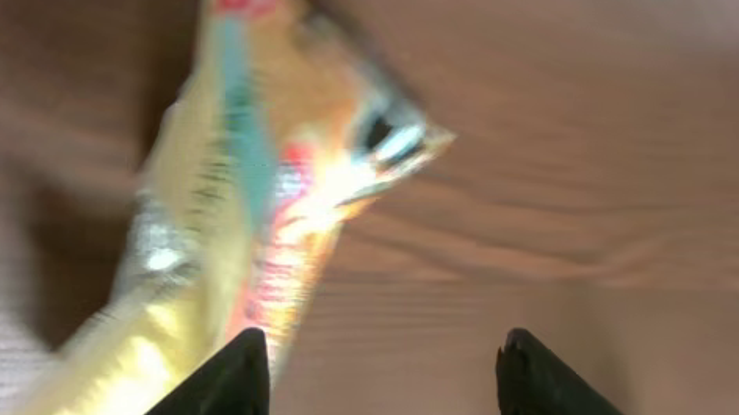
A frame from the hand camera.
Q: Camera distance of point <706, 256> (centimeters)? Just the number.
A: 47.8
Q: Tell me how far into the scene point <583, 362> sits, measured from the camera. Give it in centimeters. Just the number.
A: 37.5
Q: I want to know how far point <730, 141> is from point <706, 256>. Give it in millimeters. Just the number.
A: 114
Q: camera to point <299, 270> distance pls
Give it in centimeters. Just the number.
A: 20.1
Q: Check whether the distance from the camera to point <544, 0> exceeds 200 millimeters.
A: Yes
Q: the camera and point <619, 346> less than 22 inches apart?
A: Yes
